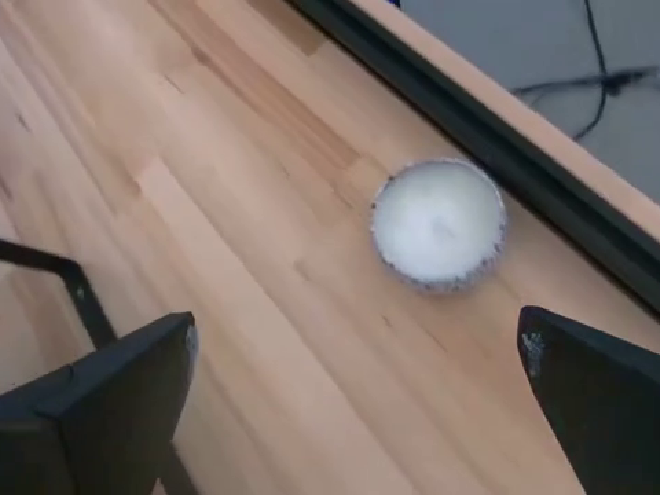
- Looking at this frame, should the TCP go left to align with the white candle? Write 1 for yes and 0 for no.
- 0
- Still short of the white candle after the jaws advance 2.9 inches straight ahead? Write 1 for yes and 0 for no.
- 1
